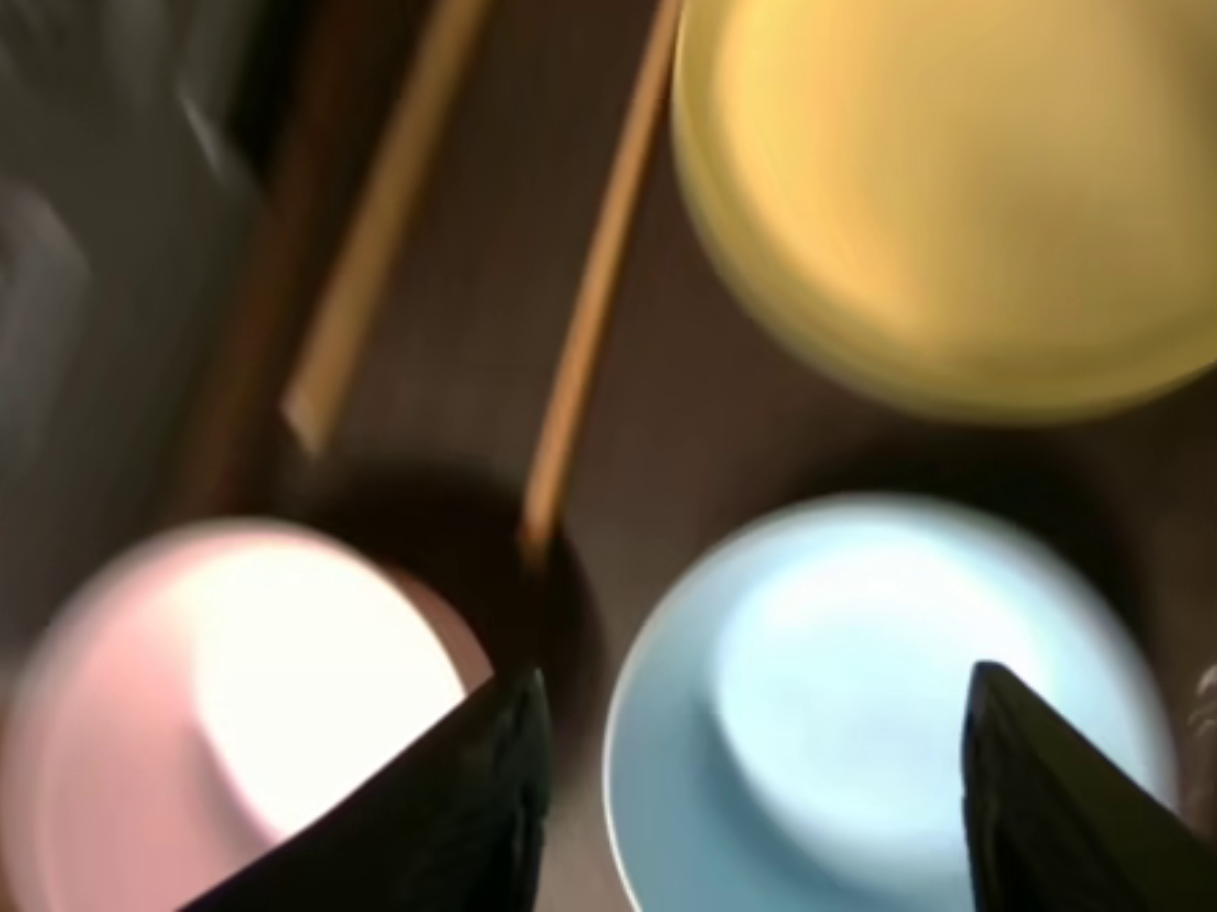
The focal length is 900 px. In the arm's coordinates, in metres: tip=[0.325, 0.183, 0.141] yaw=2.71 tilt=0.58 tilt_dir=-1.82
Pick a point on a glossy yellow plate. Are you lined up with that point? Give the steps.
Glossy yellow plate: at (1042, 127)
Where the gripper would land: (812, 621)
Error right in the picture ≈ 0.066 m
Error up in the picture ≈ 0.137 m
Picture right, in the arm's axes = (cos(yaw), sin(yaw)) = (cos(2.71), sin(2.71)) = (-0.908, 0.418)
Picture up, in the arm's axes = (-sin(yaw), cos(yaw)) = (-0.418, -0.908)
Move = error right × picture right + error up × picture up = 0.066 × (-0.908, 0.418) + 0.137 × (-0.418, -0.908) = (-0.117, -0.097) m
New position = tip + move = (0.325, 0.183) + (-0.117, -0.097) = (0.208, 0.086) m
Length of the move = √((-0.117)² + (-0.097)²) = 0.152 m
Lined up (within 0.02 m)? 0.152 ≥ 0.02, so no
